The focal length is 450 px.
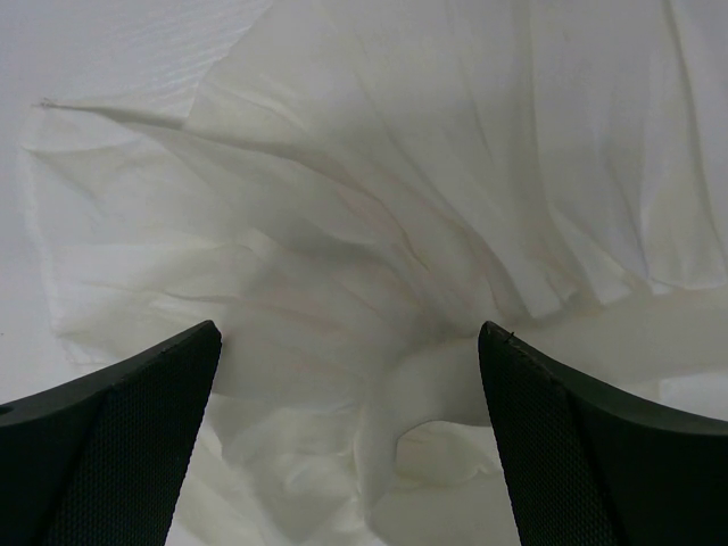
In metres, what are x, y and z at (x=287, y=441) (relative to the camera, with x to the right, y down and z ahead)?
(-0.026, 0.056, 0.152)

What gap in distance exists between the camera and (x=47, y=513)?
0.228ft

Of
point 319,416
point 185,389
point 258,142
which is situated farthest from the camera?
point 258,142

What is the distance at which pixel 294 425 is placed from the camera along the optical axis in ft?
0.50

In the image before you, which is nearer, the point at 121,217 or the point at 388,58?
the point at 388,58

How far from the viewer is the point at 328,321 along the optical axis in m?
0.15

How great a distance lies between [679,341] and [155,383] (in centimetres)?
17.2

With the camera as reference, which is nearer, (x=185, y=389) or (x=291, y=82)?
(x=185, y=389)

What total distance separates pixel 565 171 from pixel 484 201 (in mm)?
29

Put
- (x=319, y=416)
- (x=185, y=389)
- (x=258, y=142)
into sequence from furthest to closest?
1. (x=258, y=142)
2. (x=319, y=416)
3. (x=185, y=389)

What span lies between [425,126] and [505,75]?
3.1cm

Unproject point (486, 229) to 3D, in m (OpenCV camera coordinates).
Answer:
(0.043, -0.017, 0.158)

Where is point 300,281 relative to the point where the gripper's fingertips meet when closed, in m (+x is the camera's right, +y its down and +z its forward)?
(-0.016, -0.015, 0.009)

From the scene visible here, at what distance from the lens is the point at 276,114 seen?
17.2 centimetres

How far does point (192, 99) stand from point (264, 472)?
14.1cm

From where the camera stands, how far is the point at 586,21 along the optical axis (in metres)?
0.14

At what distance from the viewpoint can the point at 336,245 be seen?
0.520 ft

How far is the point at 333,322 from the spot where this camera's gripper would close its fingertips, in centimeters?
0.7

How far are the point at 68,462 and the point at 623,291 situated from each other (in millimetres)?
166

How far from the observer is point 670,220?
0.15 meters

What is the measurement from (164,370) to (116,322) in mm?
117

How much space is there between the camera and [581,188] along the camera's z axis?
0.15m

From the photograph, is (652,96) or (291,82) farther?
(291,82)

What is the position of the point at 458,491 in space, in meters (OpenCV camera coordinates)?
(0.039, 0.089, 0.183)

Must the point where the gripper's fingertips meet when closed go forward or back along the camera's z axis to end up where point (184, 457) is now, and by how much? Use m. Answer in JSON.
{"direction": "back", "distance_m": 0.029}

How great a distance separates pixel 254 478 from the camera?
0.499 feet

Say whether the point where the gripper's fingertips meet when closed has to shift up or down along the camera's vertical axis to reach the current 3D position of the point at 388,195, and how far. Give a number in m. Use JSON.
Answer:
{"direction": "up", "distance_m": 0.047}
